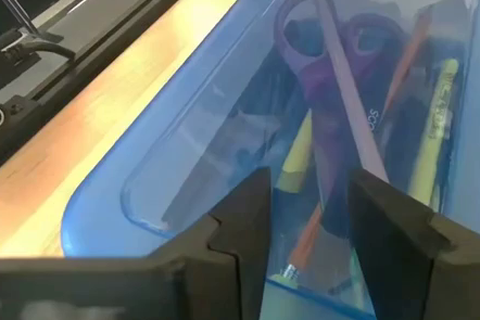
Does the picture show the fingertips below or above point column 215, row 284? The fingertips appear above point column 215, row 284 in the picture.
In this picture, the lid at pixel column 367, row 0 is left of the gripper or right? Confirmed: right.
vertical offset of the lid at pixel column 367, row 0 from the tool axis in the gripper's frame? It's 2.2 inches up in the gripper's frame.
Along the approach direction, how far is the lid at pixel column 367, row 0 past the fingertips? 5.8 inches forward.
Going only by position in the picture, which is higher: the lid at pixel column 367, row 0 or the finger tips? In the picture, the lid at pixel column 367, row 0 appears higher than the finger tips.
